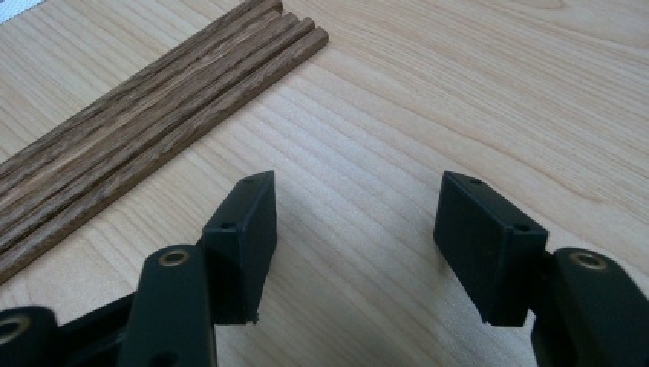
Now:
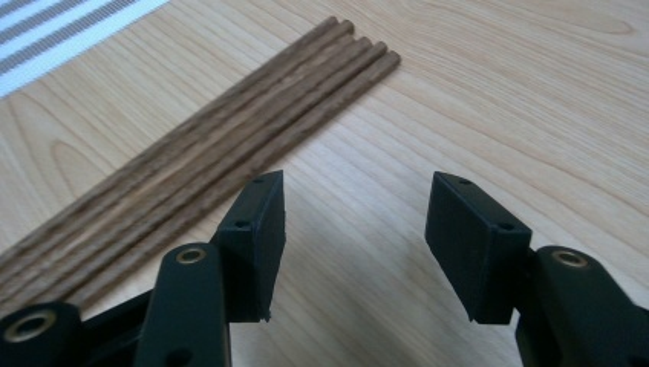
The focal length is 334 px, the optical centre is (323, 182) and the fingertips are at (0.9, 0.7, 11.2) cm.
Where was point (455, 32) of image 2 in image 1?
[388, 8]
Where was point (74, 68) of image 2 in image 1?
out of view
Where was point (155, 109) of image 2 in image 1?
[62, 92]
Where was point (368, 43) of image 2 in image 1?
[294, 19]
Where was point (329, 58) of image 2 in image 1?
[252, 35]
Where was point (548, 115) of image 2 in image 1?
[477, 90]
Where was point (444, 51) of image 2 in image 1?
[376, 27]
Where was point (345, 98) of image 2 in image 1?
[266, 76]
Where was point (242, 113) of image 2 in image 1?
[154, 95]
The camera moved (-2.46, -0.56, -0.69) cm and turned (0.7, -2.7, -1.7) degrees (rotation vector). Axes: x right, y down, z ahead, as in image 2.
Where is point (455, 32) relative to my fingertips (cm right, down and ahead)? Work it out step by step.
Same point in image 1: (388, 8)
Lens distortion: small
Corrected for the turn = (388, 8) rotated by (-0.7, 2.7, 1.7) degrees = (409, 14)
Parallax in x = 409 - 455 = -46 px
Pixels from centre = 409 - 323 = 86 px
Depth = (focal length * move right - pixels from centre * move ahead) / parallax = (334 * (-2.46) - 86 * (-0.69)) / (-46) = (-821.64 - (-59.34)) / (-46) = -762.3 / (-46) = 16.6 cm
Right of the camera = (x - centre x) * depth / focal length = (455 - 323) * 16.6 / 334 = 6.6 cm
Down from the camera = (y - centre y) * depth / focal length = (32 - 182) * 16.6 / 334 = -7.5 cm
From the fingertips = (right, down, depth) - fingertips = (6.6, -7.5, 16.6) - (0.9, 0.7, 11.2) = (5.7, -8.2, 5.4) cm
Is that point where the fingertips would close? no
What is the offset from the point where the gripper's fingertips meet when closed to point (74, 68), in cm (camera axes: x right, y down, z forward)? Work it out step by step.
Same point in image 1: out of view, so can't triangulate
Depth by eye ≈ 16.3 cm
Right of the camera ≈ -12.3 cm
Down from the camera ≈ -5.7 cm
From the fingertips = (right, down, depth) - fingertips = (-12.3, -5.7, 16.3) - (0.9, 0.7, 11.2) = (-13.2, -6.4, 5.1) cm
Is that point where the fingertips would close? no
